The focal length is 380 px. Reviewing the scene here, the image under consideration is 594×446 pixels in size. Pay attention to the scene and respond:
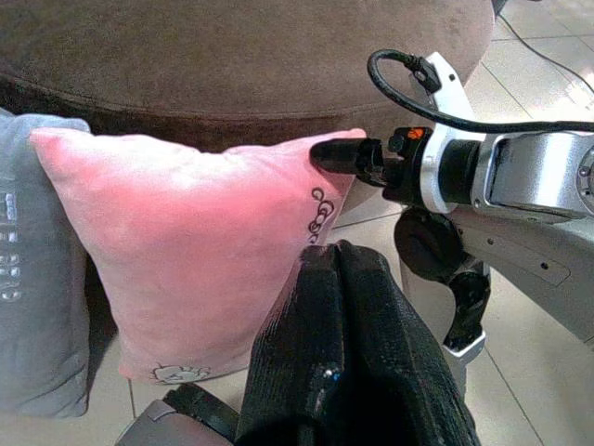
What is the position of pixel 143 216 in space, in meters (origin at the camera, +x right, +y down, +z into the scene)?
(-0.121, -0.007, 0.287)

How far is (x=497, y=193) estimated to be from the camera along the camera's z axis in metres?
0.236

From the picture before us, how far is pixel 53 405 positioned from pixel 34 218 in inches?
10.67

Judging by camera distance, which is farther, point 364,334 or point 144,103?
point 144,103

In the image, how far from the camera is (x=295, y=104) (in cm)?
35.5

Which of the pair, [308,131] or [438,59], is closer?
[438,59]

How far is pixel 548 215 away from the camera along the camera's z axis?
0.231 m

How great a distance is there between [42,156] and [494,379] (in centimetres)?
73.1

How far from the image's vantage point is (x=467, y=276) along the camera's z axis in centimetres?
40.3

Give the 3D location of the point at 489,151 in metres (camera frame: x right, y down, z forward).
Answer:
(0.117, -0.046, 0.235)

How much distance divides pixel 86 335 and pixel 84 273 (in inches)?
4.22

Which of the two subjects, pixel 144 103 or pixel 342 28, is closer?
pixel 144 103

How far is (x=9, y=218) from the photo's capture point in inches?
11.86

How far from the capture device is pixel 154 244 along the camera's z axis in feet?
0.990

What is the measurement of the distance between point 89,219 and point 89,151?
5.4 centimetres

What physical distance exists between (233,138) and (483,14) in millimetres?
407

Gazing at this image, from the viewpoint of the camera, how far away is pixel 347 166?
296mm

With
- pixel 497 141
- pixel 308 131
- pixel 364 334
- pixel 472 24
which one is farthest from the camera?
pixel 472 24

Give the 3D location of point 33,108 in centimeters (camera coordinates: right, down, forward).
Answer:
(-23.7, -10.4, 32.8)

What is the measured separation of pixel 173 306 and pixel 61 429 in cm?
26.3

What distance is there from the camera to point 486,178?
9.34 inches

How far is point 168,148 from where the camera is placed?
0.299 m

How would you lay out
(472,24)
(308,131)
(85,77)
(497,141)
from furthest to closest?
(472,24)
(308,131)
(85,77)
(497,141)
